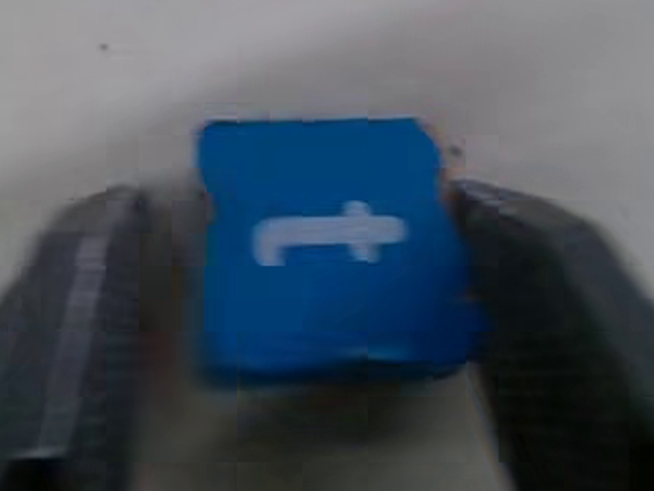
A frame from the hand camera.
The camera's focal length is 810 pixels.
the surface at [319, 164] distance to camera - 103 millimeters
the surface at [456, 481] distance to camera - 89 millimeters
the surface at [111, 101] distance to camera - 104 millimeters
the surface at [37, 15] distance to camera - 107 millimeters
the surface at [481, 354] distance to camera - 95 millimeters
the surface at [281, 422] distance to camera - 92 millimeters
